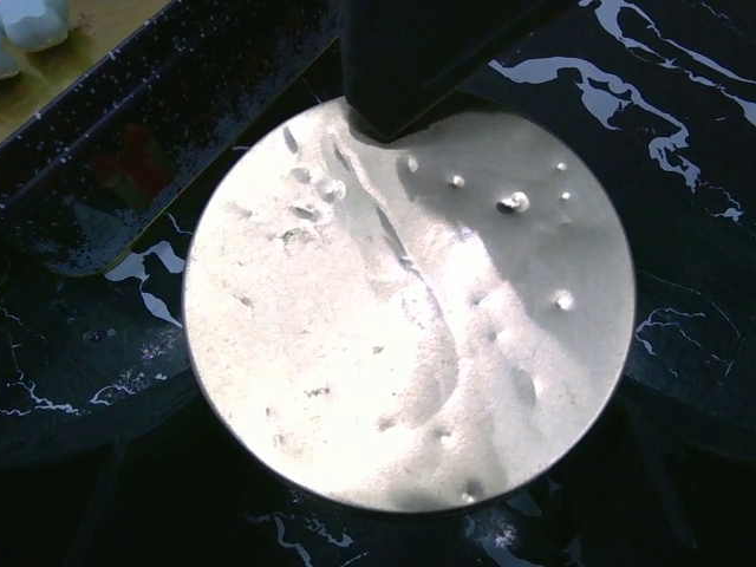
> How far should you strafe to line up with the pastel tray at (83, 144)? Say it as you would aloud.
Three inches left.
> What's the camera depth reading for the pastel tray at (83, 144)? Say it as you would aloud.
Five inches.
